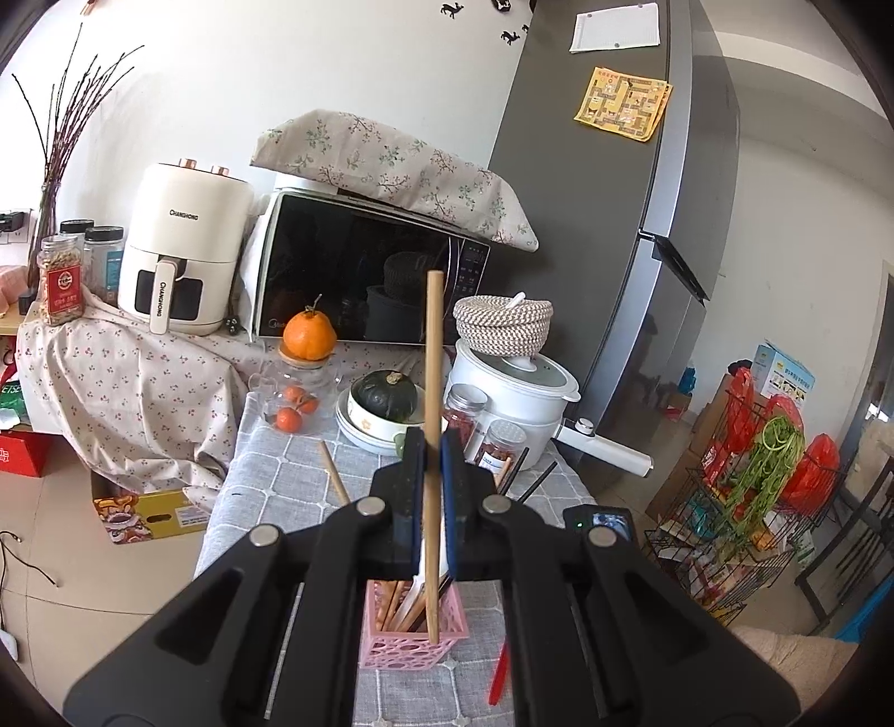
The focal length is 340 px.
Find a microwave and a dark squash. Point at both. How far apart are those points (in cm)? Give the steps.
Microwave: at (352, 251), depth ≈ 56.4 cm
Dark squash: at (386, 395), depth ≈ 54.1 cm
Gap across the image ≈ 25.0 cm
Depth gap = 56.4 − 54.1 = 2.3 cm
Straight-line distance = √(gap across the image² + depth gap²) = √(25.0² + 2.3²) = 25.1 cm
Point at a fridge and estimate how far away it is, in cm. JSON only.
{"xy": [628, 220], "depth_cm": 62.9}
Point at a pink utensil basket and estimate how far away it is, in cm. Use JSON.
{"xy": [374, 645], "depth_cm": 19.0}
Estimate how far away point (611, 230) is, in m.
0.665
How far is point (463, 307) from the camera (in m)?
0.572
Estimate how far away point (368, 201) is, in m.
0.546
